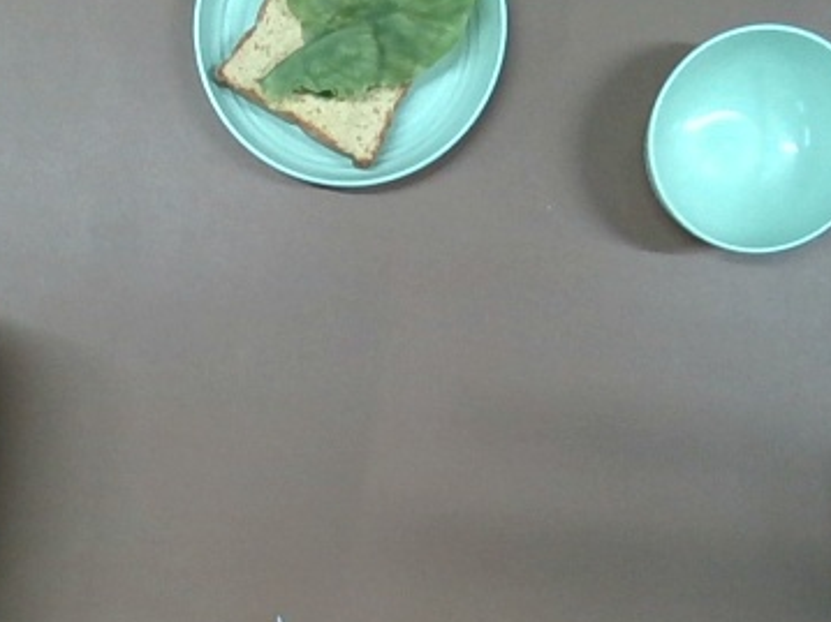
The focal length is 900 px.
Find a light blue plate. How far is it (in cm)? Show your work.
Position in the image: (450, 95)
Edge pixels: (195, 25), (505, 25)
Span in pixels = 505 - 195 = 310 px
Physical span ≈ 19.8 cm
Distance from the camera = focal length · physical span / span in pixels = 900 · 19.8 / 310 = 57.5 cm
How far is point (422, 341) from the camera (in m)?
0.607
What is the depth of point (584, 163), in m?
0.590
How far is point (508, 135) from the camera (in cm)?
59.0
